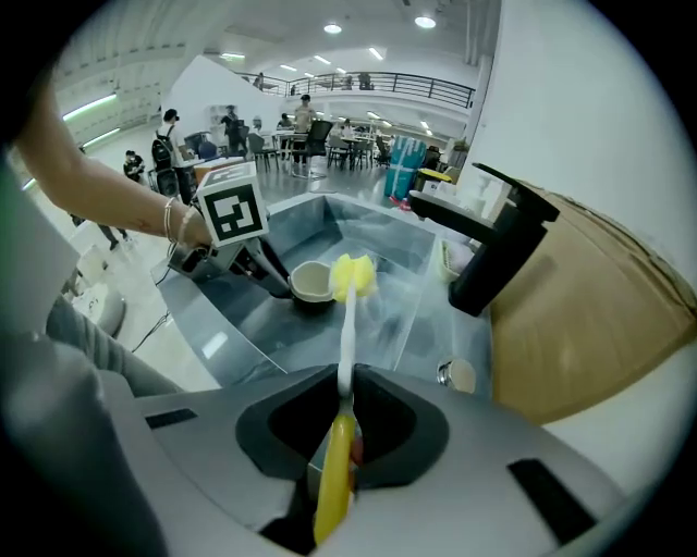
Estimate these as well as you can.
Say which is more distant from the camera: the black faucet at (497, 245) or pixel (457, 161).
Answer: pixel (457, 161)
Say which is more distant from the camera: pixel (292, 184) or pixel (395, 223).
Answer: pixel (292, 184)
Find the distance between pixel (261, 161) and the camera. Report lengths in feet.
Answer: 10 feet
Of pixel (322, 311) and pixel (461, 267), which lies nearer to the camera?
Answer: pixel (461, 267)
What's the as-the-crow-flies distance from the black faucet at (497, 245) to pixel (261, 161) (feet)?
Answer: 14 feet
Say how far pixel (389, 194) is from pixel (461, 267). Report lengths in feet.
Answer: 9 feet
